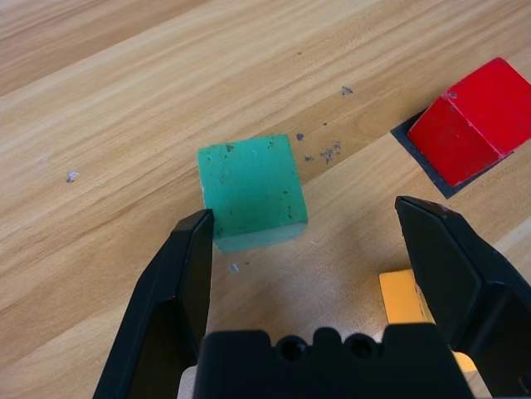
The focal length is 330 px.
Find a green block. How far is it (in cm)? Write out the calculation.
Pixel: (252, 190)
Endpoints: (203, 202), (300, 183)
Size in pixels = √((300 - 203)² + (202 - 183)²) = 99 px
Actual size ≈ 4.0 cm
Distance = focal length × actual size / size in pixels = 330 × 4.0 / 99 = 13.3 cm
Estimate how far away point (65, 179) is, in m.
0.171
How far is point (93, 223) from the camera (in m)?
0.165
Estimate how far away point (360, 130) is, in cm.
18.6
